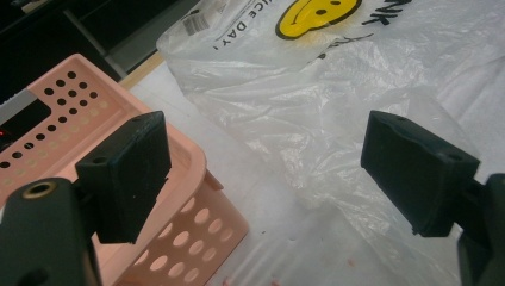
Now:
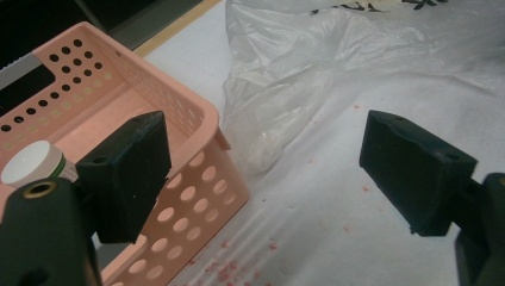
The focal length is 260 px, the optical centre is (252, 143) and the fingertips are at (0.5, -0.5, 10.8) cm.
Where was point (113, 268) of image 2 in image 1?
out of view
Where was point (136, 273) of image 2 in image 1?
out of view
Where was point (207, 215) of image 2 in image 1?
[204, 255]
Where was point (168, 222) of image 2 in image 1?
[162, 270]
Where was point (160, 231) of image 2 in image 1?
[154, 279]
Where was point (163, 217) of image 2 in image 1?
[156, 266]
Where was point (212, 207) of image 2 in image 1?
[209, 247]
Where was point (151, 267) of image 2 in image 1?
out of view
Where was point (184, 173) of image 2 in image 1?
[175, 221]
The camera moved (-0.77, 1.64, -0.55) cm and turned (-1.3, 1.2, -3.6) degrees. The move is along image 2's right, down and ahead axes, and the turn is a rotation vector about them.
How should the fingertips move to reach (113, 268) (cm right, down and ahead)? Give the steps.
In image 1: out of view, so can't triangulate
Depth by eye ≈ 11.9 cm
Right of the camera ≈ -6.5 cm
Down from the camera ≈ 5.8 cm
Offset = (right, down, depth) - fingertips = (-6.5, 5.8, 11.9) - (0.5, -0.5, 10.8) = (-7.0, 6.3, 1.1) cm
Would the fingertips close on that exact spot? no
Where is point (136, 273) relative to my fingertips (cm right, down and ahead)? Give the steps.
In image 1: out of view, so can't triangulate
Depth by eye ≈ 13.7 cm
Right of the camera = (x - centre x) × depth / focal length = (136 - 252) × 13.7 / 260 = -6.1 cm
Down from the camera = (y - centre y) × depth / focal length = (273 - 143) × 13.7 / 260 = 6.8 cm
Offset = (right, down, depth) - fingertips = (-6.1, 6.8, 13.7) - (0.5, -0.5, 10.8) = (-6.6, 7.3, 2.9) cm
Would the fingertips close on that exact spot? no
